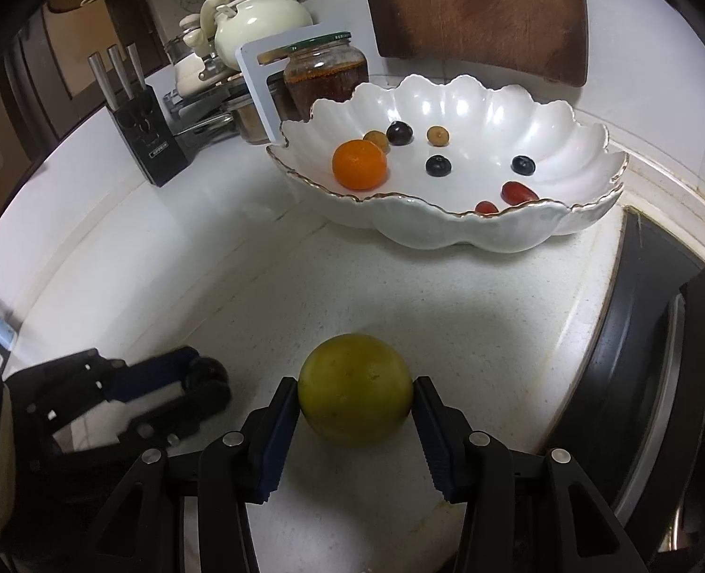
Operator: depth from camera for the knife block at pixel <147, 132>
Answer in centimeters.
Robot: 38.7 cm or so.
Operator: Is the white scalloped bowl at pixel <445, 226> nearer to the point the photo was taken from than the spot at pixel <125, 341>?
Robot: Yes.
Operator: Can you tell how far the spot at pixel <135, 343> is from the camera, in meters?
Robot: Looks like 0.198 m.
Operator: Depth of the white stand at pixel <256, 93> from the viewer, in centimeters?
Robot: Somewhere near 29.3 cm.
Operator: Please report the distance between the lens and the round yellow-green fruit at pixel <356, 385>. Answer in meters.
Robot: Close to 0.096 m.
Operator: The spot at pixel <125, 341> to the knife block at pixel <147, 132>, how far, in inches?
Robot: The distance is about 16.8 in.
